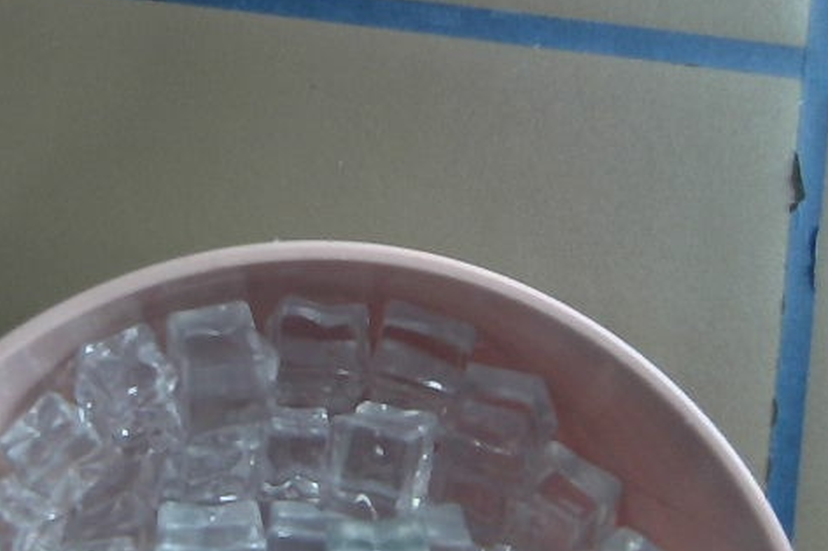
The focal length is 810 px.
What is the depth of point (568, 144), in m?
0.257
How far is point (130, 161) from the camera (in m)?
0.251
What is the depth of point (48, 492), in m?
0.194
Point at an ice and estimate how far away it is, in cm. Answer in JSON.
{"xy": [319, 340], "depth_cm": 20.1}
